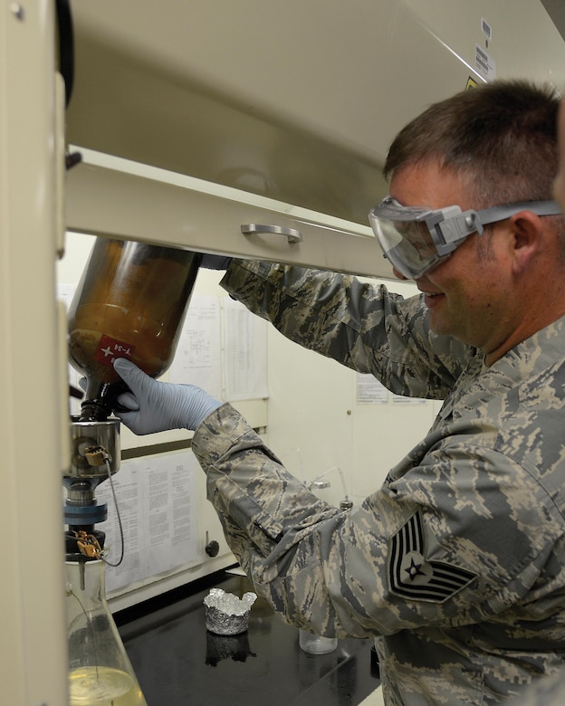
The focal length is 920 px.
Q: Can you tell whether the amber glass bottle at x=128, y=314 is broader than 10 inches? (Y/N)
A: N
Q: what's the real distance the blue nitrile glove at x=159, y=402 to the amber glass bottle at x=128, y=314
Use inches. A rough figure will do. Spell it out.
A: Six inches
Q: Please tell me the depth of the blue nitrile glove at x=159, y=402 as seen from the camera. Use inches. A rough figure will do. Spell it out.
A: Forty-eight inches
